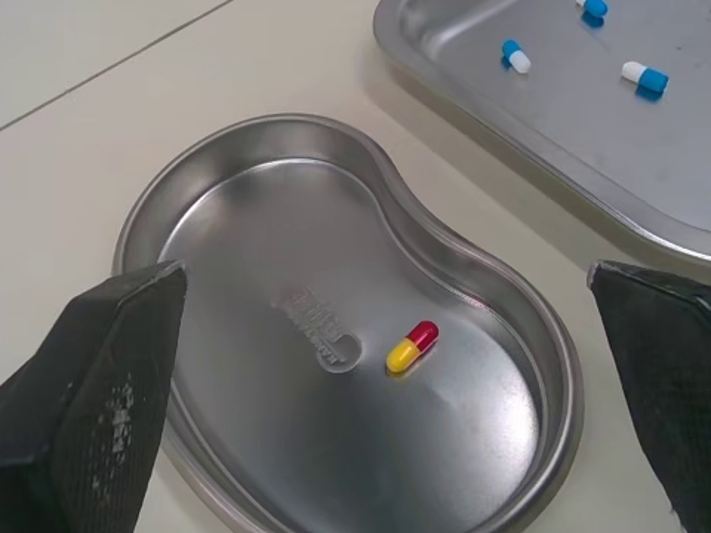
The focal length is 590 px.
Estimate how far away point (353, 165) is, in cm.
23.5
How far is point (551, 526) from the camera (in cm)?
15.8
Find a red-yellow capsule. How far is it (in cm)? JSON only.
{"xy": [421, 338], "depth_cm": 18.9}
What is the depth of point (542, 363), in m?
0.17
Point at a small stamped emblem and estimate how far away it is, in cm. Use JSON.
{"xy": [335, 345], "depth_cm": 19.9}
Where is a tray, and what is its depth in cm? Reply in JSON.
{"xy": [342, 467], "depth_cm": 17.5}
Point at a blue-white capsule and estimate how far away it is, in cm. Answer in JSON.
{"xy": [590, 2], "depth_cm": 28.1}
